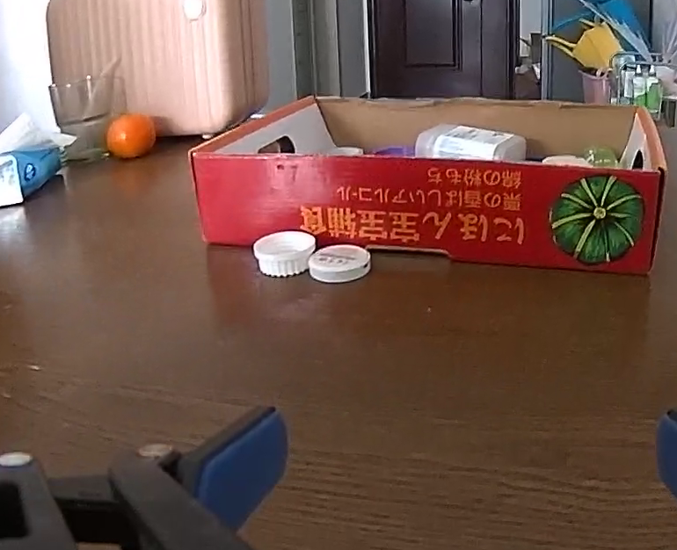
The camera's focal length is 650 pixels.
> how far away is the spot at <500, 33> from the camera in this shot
4.66 meters.
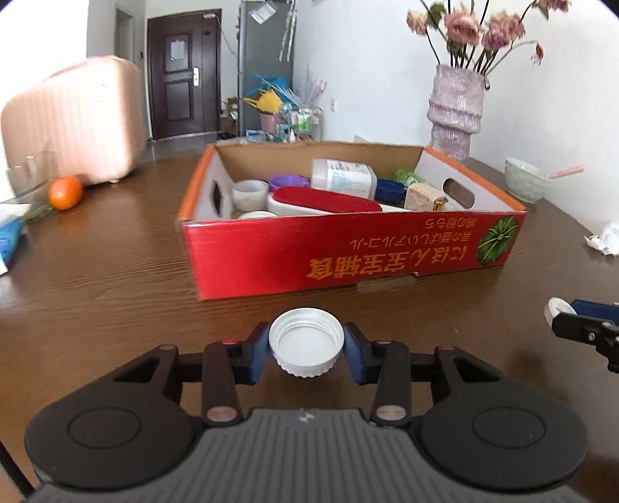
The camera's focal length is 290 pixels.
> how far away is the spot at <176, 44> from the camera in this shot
3.19 meters.
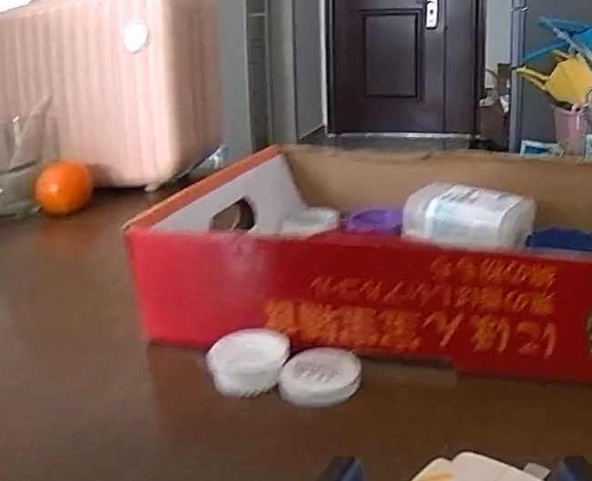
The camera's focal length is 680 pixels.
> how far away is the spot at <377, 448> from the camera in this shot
0.28 meters.
